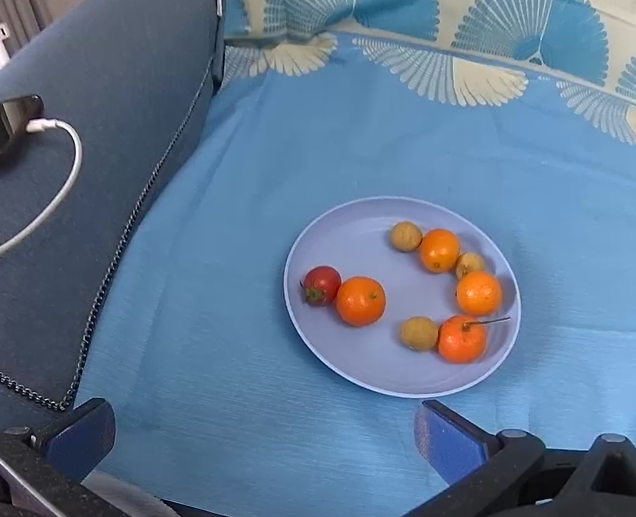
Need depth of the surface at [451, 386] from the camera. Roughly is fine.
About 13 in.
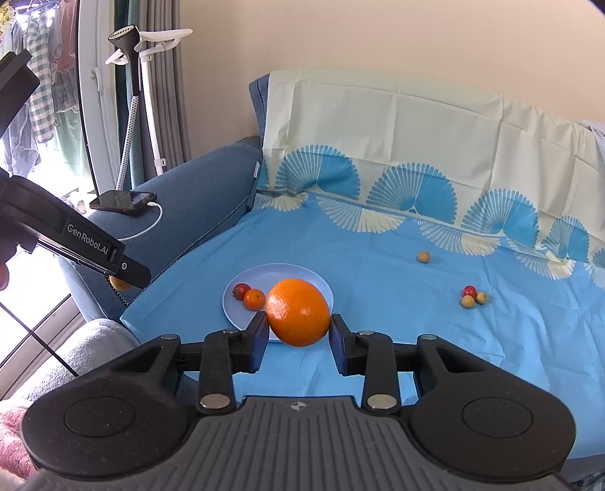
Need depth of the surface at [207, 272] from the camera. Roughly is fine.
About 22 in.
